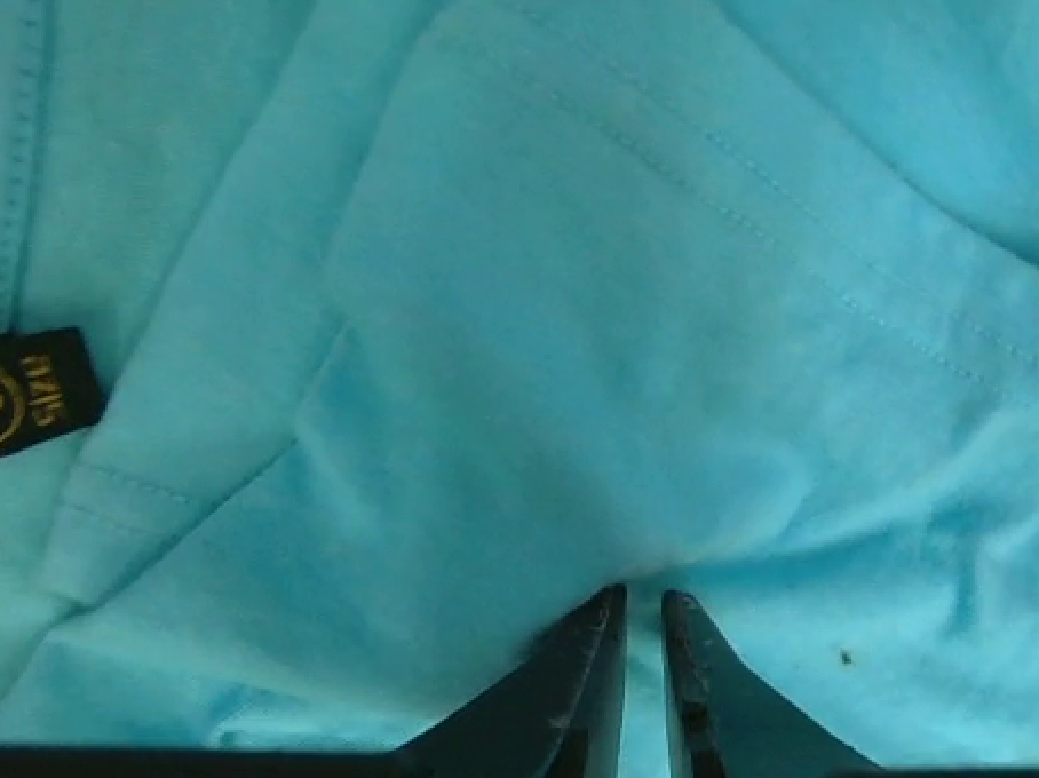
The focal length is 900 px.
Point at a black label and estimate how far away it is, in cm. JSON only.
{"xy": [24, 392], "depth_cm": 11.3}
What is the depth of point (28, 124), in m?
0.105
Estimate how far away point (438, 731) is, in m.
0.086
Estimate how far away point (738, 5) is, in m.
0.118
